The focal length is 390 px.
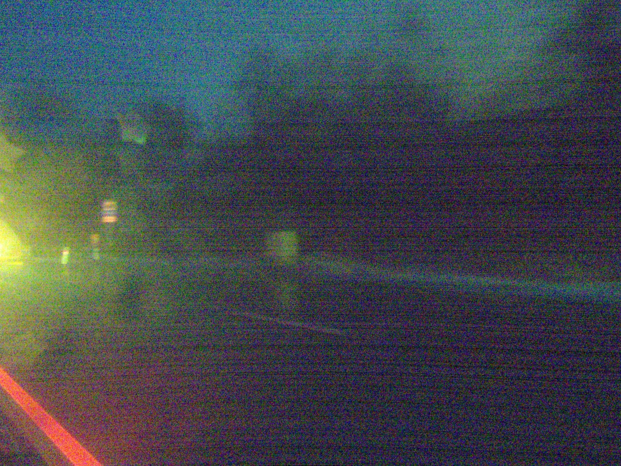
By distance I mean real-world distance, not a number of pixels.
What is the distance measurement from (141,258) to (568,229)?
23466 millimetres

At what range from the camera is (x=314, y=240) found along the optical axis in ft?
59.3

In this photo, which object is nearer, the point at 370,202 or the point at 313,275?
the point at 313,275

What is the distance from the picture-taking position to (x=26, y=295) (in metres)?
10.5

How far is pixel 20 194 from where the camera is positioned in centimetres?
3649

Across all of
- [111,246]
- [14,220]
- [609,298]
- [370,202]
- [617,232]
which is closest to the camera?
[609,298]

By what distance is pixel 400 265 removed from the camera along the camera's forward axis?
13975 millimetres

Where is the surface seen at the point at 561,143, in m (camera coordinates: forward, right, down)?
(12.13, 7.85, -2.73)

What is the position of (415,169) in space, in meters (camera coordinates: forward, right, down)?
(15.08, 4.08, -2.40)

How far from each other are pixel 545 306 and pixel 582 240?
469cm

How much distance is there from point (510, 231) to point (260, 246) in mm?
11439

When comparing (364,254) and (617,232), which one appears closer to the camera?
(617,232)

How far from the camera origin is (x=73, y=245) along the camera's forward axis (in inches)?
1245

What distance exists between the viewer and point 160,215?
27.4 meters

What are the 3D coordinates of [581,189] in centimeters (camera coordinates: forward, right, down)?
(1167, 818, -127)

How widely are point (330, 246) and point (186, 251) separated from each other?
36.0 feet

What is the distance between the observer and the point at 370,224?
56.0 feet

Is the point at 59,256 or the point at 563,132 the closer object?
the point at 563,132

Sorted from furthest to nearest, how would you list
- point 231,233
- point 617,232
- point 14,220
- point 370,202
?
point 14,220, point 231,233, point 370,202, point 617,232

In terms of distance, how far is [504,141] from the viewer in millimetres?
13720

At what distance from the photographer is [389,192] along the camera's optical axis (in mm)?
16150

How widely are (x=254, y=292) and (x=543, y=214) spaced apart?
13204 millimetres

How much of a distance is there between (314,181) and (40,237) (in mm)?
26616
